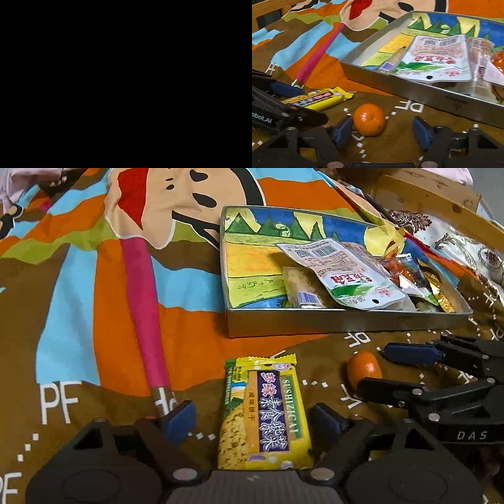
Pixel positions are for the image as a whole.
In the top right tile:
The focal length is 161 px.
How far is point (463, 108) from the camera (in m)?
0.148
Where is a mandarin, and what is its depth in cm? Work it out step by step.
Location: (369, 119)
Endpoints: (367, 103), (371, 136)
Span in the image = sqrt((371 - 367)^2 + (136 - 103)^2) = 33 px
Real span: about 3.4 cm
Distance = focal length * real span / span in the image = 161 * 3.4 / 33 = 16.6 cm
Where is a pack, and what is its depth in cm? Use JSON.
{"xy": [321, 98], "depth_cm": 19.6}
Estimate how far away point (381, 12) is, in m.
0.399
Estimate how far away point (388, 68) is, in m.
0.213
